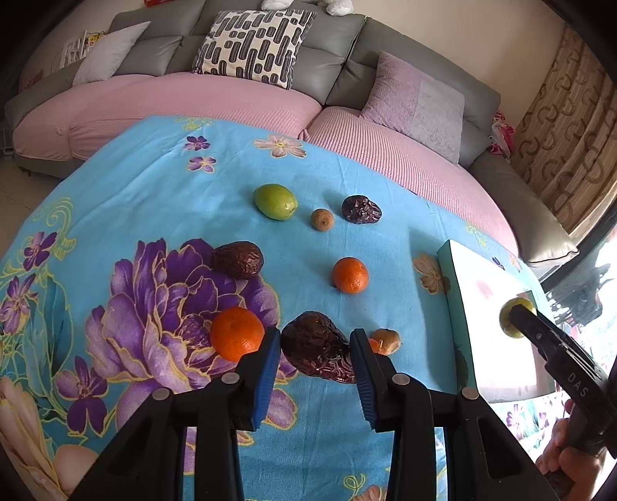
Q1. Need to know the nearer one: the point at (406, 192) or the point at (314, 293).
A1. the point at (314, 293)

Q2. Estimate depth: the point at (373, 371). A rough figure will do.
A2. around 3 in

Q3. I want the one farther from the camera, the point at (373, 147) or the point at (226, 385).
A3. the point at (373, 147)

Q4. Tell me the distance between the point at (406, 192) and the point at (463, 353). A rough figure will do.
A4. around 12 in

Q5. Guess how far the point at (463, 353) is from the lens. A rough figure will do.
A5. around 8 in

Q6. Could you check if the point at (361, 292) is closer to the camera than 13 in? (yes/no)
A6. yes

